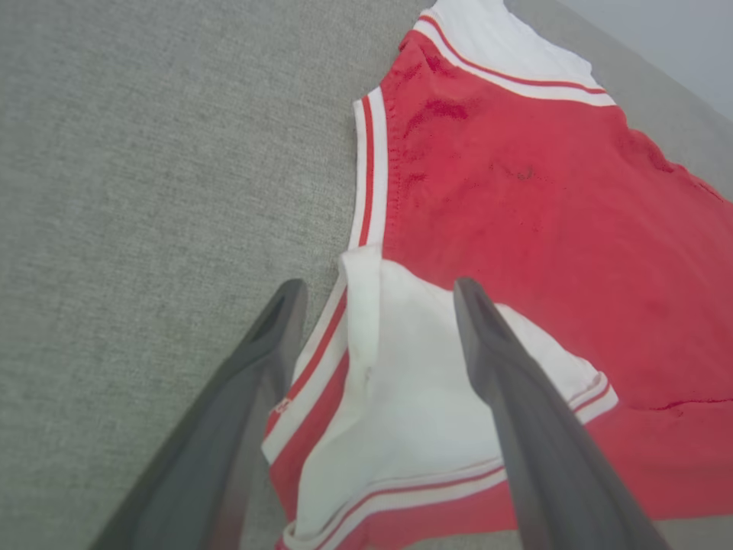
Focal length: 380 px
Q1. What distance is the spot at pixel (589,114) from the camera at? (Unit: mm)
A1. around 244 millimeters

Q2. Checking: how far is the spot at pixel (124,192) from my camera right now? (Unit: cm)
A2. around 14.5 centimeters

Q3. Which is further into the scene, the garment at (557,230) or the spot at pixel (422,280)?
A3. the garment at (557,230)

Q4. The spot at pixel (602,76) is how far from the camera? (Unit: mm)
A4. around 298 millimeters

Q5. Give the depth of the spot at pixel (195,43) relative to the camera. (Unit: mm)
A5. around 175 millimeters

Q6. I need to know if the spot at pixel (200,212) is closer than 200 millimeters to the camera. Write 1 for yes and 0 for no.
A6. 1

